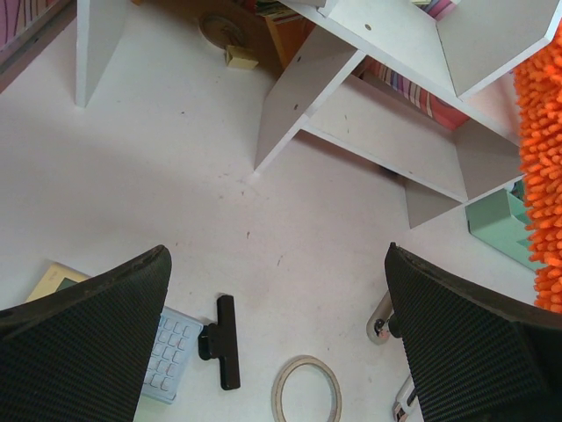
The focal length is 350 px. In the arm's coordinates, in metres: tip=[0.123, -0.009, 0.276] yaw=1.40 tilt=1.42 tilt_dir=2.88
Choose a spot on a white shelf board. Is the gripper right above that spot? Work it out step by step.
White shelf board: pixel (360, 119)
Where the gripper would land: (154, 341)
Gap right in the picture ≈ 0.208 m
Gap up in the picture ≈ 0.296 m
Picture right, in the arm's axes = (cos(yaw), sin(yaw)) = (cos(1.40), sin(1.40)) = (0.170, 0.985)
Picture up, in the arm's axes = (-sin(yaw), cos(yaw)) = (-0.985, 0.170)
Move = gap right * picture right + gap up * picture up = 0.208 * (0.170, 0.985) + 0.296 * (-0.985, 0.170) = (-0.256, 0.255) m
New position = tip + move = (0.123, -0.009) + (-0.256, 0.255) = (-0.133, 0.246) m
Length of the move = sqrt((-0.256)^2 + 0.255^2) = 0.361 m
Lined up (within 0.02 m)? 0.361 >= 0.02, so no
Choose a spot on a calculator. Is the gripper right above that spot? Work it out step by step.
Calculator: pixel (178, 333)
Where the gripper would land: (154, 341)
Gap right in the picture ≈ 0.020 m
Gap up in the picture ≈ 0.007 m
Picture right, in the arm's axes = (cos(yaw), sin(yaw)) = (cos(1.40), sin(1.40)) = (0.170, 0.985)
Picture up, in the arm's axes = (-sin(yaw), cos(yaw)) = (-0.985, 0.170)
Move = gap right * picture right + gap up * picture up = 0.020 * (0.170, 0.985) + 0.007 * (-0.985, 0.170) = (-0.003, 0.021) m
New position = tip + move = (0.123, -0.009) + (-0.003, 0.021) = (0.120, 0.012) m
Length of the move = sqrt((-0.003)^2 + 0.021^2) = 0.021 m
Lined up (within 0.02 m)? 0.021 >= 0.02, so no
